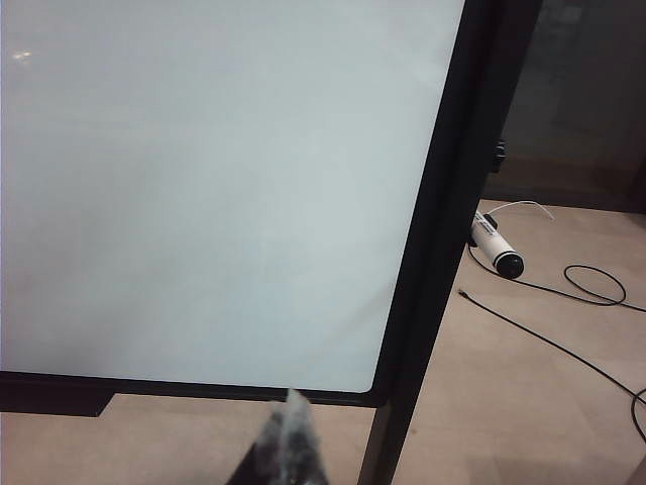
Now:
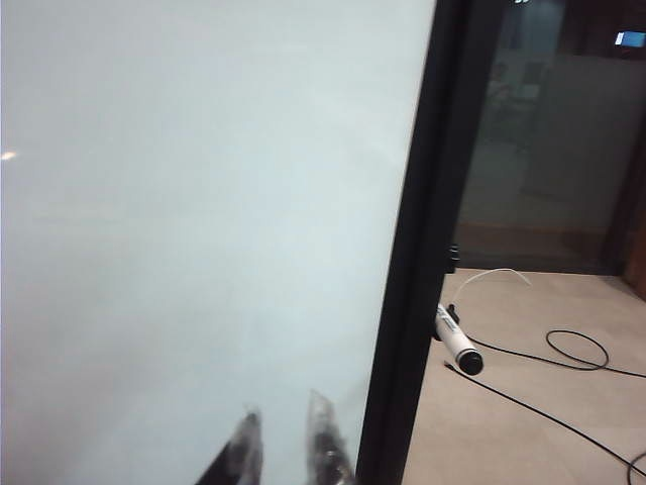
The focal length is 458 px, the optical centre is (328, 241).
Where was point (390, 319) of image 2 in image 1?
[420, 224]
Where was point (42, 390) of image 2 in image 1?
[54, 282]
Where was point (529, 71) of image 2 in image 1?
out of view
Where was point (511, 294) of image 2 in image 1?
[532, 227]
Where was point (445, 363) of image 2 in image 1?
[460, 291]
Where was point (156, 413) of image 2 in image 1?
[172, 311]
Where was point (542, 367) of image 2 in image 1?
[557, 300]
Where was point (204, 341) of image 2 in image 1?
[220, 238]
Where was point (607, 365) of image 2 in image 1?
[623, 301]
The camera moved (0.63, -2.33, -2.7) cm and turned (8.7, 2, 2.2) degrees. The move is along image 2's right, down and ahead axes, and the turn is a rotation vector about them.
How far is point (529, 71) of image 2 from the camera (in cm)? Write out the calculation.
In image 1: out of view, so can't triangulate
Estimated depth ≈ 226.5 cm
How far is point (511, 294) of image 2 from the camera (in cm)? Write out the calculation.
In image 1: (532, 227)
Lens distortion: small
Without the rotation = (532, 227) rotated by (-8.7, -2, -2.2) degrees = (515, 289)
Parallax in y = 289 - 294 = -5 px, too small to triangulate
Estimated depth ≈ 240.7 cm
